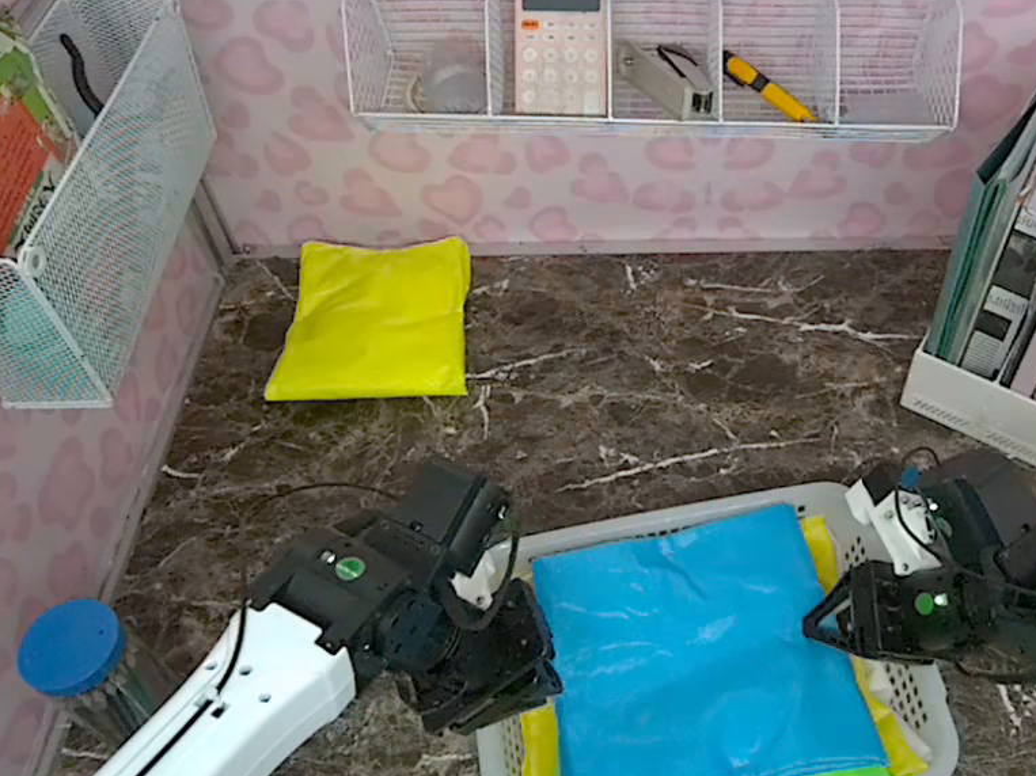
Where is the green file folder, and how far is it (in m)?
(995, 191), 0.857 m
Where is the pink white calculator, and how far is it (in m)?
(560, 22), 0.966 m
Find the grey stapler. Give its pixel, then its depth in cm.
(682, 87), 90.8 cm
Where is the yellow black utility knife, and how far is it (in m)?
(740, 68), 1.014 m
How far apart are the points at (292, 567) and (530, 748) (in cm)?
32.3
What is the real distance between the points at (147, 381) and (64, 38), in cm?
38.9
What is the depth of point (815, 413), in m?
1.08
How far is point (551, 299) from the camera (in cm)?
119.5
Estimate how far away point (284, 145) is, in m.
1.17
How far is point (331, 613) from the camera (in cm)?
52.9
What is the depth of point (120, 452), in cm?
106.5
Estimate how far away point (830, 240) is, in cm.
127.0
